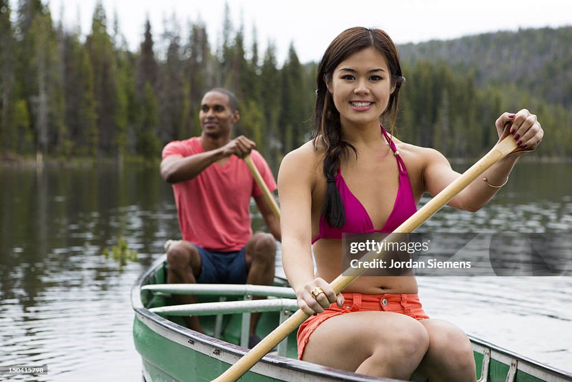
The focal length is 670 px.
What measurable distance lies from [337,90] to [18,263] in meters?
10.3

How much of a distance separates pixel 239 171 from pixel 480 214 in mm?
16192

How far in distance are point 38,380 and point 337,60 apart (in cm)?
430

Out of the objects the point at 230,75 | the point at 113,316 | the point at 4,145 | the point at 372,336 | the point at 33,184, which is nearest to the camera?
the point at 372,336

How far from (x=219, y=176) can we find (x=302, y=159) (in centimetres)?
333

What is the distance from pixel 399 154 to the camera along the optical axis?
293 centimetres

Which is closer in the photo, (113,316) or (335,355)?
(335,355)

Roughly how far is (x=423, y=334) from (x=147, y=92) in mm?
66942

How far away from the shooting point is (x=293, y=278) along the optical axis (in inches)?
103

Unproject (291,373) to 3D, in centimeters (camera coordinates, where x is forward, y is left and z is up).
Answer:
(291, -3, -79)

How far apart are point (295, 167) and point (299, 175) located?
0.04 meters

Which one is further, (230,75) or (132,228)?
(230,75)

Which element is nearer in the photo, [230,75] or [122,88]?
[122,88]

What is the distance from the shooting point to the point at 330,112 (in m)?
2.90

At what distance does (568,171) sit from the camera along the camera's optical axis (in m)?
60.4

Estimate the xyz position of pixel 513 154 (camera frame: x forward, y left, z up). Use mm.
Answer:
(2658, -902, 146)

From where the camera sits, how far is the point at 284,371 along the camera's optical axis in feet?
9.77

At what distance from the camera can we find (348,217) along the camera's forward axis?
268 centimetres

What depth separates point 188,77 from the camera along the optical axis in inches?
3081

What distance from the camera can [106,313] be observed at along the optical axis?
314 inches

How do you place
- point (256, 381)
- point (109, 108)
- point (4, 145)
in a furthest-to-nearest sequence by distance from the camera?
1. point (109, 108)
2. point (4, 145)
3. point (256, 381)

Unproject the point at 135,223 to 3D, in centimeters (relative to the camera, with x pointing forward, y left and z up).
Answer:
(1780, 400, -86)

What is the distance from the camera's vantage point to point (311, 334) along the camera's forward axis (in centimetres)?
275
